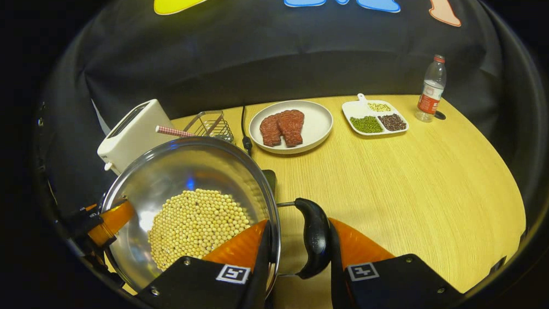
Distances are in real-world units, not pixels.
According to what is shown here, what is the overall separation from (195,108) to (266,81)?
0.294 meters

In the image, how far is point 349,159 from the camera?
334 mm

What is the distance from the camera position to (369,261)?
0.068 m

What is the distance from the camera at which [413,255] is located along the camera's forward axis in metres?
0.055

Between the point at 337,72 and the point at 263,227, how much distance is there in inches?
20.10

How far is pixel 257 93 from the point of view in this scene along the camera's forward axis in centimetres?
53.7

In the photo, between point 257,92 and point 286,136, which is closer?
point 286,136

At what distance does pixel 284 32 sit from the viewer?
36.8 centimetres

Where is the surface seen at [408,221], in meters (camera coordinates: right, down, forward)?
(0.214, 0.129, 0.205)

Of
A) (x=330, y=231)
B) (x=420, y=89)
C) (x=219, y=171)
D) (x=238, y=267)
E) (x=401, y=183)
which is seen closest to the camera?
(x=238, y=267)

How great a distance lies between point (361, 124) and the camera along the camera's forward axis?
385 millimetres

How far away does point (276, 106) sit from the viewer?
485 millimetres

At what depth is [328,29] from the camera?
345 mm

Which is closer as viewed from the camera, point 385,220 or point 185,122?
point 385,220

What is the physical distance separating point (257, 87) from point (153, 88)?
410 millimetres

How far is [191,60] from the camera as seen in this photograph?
44.5 cm

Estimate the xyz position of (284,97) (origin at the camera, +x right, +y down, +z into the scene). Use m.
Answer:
(0.029, -0.208, 0.544)

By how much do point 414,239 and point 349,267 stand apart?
234mm

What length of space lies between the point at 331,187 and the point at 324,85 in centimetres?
37.2

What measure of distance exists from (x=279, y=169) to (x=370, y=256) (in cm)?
28.9

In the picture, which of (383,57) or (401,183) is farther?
(383,57)

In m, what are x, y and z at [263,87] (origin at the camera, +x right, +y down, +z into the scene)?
(-0.038, -0.238, 0.515)

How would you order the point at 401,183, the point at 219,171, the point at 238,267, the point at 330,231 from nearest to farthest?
the point at 238,267
the point at 330,231
the point at 219,171
the point at 401,183
